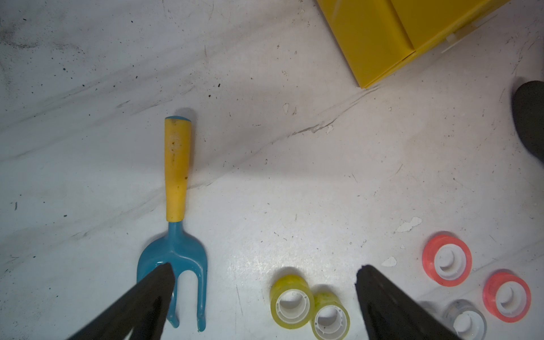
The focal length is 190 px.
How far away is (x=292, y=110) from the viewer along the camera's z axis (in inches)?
8.70

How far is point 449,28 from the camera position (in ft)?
0.41

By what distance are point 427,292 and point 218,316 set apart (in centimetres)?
24.9

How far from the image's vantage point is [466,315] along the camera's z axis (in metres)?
0.22

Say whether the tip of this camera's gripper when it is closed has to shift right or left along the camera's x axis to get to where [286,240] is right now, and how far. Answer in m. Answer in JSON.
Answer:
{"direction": "right", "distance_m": 0.021}

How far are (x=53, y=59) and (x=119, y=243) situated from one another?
203 mm

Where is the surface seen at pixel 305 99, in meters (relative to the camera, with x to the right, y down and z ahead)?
(0.044, -0.073, 0.222)

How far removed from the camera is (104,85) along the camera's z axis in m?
0.21

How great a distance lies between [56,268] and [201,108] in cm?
22.6

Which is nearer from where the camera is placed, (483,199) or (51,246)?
(51,246)

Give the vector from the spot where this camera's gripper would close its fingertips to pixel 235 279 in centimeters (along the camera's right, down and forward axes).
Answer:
(-3.6, 6.8, 12.2)

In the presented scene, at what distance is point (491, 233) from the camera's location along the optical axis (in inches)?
9.18

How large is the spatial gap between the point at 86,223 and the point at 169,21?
0.23 m

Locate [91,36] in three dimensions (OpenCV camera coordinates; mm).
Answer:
(-194, -136, 210)

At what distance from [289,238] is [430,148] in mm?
197

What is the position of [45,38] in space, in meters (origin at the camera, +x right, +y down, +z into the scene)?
(-0.242, -0.132, 0.208)

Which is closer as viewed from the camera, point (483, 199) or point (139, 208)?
point (139, 208)

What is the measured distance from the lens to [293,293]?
0.22 meters

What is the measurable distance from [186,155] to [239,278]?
0.462 ft

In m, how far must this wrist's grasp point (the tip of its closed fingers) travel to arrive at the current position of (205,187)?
0.14

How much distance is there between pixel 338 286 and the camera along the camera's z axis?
223mm

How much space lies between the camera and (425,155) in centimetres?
22.9

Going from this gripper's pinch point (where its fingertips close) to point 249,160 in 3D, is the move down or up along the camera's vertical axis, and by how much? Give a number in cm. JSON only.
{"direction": "up", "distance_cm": 5.8}

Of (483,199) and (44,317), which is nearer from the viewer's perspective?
(44,317)

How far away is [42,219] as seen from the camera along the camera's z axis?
0.679 feet
